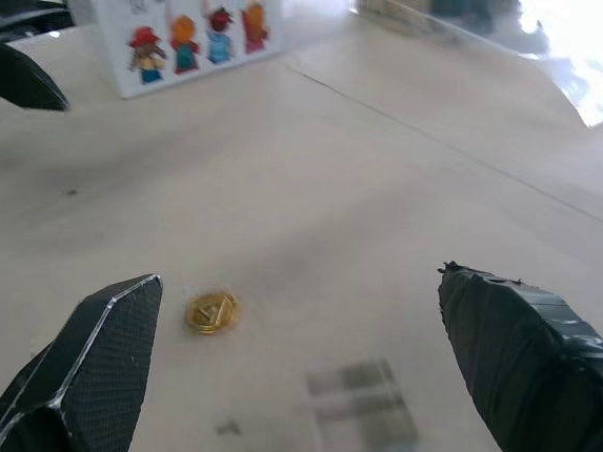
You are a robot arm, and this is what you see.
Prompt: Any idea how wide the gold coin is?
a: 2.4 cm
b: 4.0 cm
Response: a: 2.4 cm

